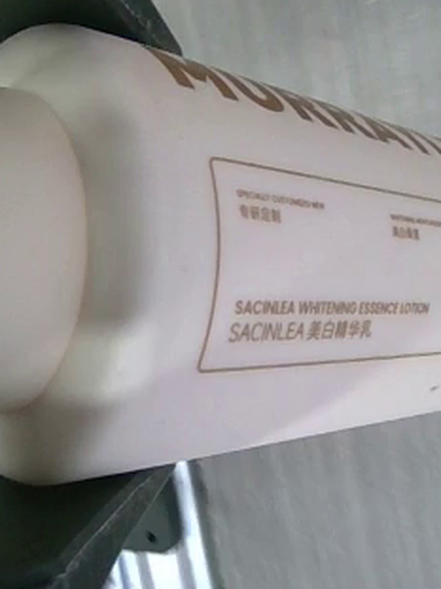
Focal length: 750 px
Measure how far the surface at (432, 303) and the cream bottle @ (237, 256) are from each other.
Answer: 5.5 cm
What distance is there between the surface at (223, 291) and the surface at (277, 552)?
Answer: 30.2 cm
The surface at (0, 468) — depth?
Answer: 11.2 cm
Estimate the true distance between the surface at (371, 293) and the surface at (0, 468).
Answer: 6.6 cm
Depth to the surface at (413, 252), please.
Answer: 13.6 cm
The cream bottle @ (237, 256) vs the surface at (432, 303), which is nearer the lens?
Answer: the cream bottle @ (237, 256)
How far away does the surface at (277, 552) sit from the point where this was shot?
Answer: 37.3 cm
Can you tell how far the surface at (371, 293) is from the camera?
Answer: 12.7 cm
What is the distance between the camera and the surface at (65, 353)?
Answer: 9.5 cm
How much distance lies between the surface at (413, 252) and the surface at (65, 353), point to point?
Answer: 7.1 cm
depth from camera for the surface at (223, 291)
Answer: 10.2 cm
